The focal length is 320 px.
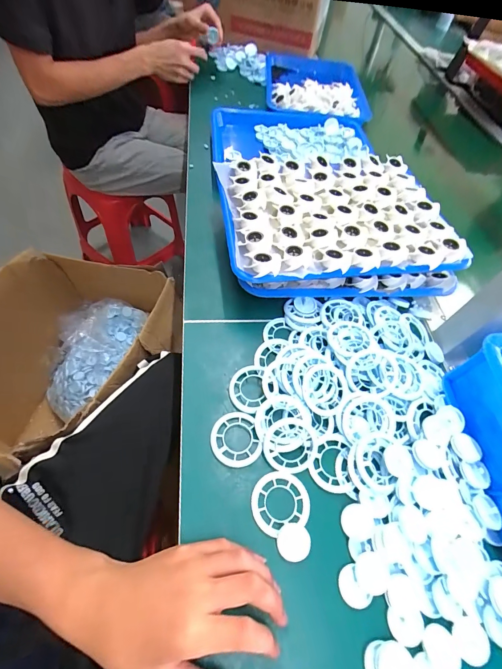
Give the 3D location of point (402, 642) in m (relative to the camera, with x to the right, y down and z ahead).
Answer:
(0.130, 0.264, 0.271)

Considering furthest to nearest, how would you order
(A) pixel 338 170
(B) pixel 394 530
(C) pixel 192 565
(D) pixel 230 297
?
(A) pixel 338 170
(D) pixel 230 297
(B) pixel 394 530
(C) pixel 192 565

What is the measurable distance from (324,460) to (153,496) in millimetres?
366

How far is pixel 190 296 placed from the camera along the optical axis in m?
0.446

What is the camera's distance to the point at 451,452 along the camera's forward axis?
1.133 feet

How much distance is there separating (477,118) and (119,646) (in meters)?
1.313

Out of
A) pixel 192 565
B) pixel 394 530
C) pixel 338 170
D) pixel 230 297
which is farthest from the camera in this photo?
pixel 338 170

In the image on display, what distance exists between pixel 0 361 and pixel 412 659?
1.198 m

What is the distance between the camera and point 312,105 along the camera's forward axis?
0.699 meters

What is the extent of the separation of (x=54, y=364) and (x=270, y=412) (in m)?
0.996

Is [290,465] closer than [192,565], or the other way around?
[192,565]

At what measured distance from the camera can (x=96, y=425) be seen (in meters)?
0.522

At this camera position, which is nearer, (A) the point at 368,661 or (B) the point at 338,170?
(A) the point at 368,661

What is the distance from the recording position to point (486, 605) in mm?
288

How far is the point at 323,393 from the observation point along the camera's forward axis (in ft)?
1.220

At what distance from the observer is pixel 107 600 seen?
24.5 centimetres

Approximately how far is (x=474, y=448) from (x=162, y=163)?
38.92 inches

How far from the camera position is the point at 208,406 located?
360 mm

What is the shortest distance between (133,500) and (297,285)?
1.488 feet

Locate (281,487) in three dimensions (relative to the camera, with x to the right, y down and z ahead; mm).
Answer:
(32, 159, 328)

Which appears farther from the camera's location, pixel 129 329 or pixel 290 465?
pixel 129 329

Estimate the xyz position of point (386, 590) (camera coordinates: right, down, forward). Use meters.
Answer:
(0.121, 0.231, 0.285)

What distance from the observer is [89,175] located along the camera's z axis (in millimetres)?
874
